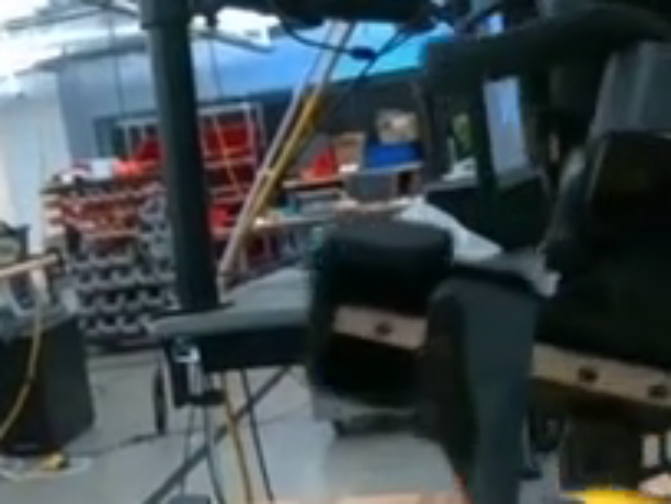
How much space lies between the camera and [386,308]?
301 mm

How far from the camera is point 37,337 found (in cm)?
427.6

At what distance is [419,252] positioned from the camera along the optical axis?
297mm

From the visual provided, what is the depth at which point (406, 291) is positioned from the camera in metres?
0.30

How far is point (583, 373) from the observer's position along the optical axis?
0.967 ft

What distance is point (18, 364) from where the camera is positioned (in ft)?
14.14

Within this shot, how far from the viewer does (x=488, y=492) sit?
0.24 meters
